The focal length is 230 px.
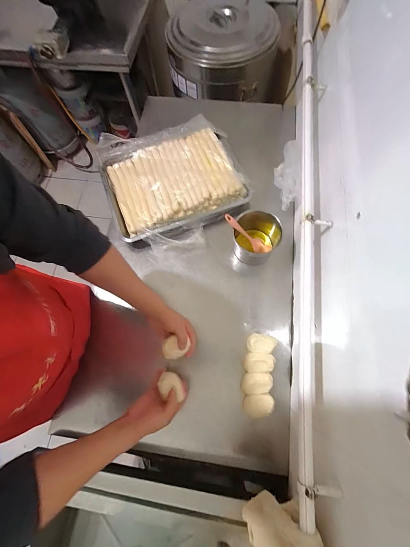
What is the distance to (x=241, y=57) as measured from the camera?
3.030 feet

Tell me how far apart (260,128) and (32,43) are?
3.553ft

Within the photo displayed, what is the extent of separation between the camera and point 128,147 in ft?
2.566

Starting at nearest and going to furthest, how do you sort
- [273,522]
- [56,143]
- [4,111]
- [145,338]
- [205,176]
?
[273,522]
[205,176]
[145,338]
[4,111]
[56,143]

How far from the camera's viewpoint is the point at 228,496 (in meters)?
0.477

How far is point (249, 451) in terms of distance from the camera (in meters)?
0.562

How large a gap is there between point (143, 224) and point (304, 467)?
2.175ft

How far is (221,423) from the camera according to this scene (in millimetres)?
614

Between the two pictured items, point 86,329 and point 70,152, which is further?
point 70,152

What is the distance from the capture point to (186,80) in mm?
1068

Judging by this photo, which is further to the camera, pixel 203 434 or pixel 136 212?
pixel 136 212

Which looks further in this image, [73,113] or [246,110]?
[73,113]

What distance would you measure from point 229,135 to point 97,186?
1271 millimetres

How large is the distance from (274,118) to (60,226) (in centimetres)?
96.4

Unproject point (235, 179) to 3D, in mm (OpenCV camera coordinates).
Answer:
(94, -286, 700)

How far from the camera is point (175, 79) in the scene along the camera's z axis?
44.79 inches

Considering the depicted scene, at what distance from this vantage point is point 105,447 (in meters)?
0.405

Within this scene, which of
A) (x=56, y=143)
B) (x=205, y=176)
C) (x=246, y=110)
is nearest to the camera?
(x=205, y=176)

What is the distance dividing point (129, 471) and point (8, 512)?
24.6 centimetres

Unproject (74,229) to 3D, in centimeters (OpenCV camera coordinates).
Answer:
(-22.3, -7.5, 38.9)

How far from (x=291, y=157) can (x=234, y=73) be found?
700 mm

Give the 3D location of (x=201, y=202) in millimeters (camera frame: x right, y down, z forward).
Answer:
(-9, -221, 708)

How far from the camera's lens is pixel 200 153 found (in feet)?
2.491
